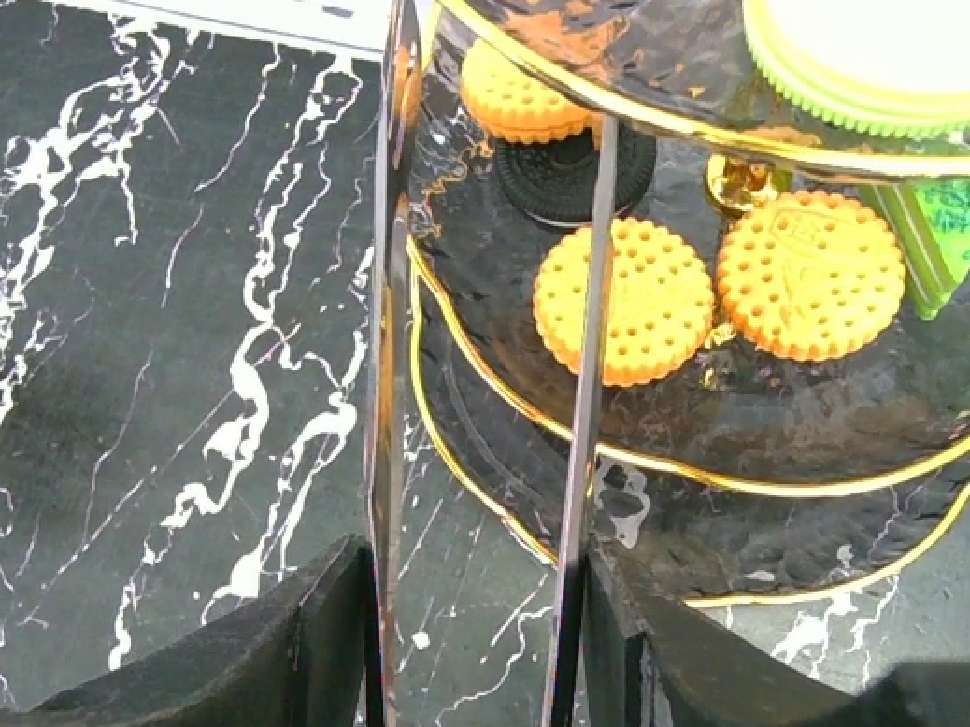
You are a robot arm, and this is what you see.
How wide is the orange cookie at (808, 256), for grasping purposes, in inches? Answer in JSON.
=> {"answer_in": 1.9}
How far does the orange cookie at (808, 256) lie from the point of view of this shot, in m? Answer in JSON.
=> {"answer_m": 0.214}
